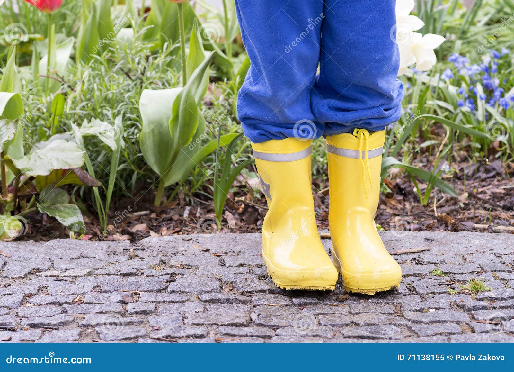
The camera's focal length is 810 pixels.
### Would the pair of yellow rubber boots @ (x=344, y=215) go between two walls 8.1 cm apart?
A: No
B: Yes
A

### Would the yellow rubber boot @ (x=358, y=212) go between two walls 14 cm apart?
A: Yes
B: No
A

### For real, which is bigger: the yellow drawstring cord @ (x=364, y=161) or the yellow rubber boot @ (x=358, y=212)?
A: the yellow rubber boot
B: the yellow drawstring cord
A

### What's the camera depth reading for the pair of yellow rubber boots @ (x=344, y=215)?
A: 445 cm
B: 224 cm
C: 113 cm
C

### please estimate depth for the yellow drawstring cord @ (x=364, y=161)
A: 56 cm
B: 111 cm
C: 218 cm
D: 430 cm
B

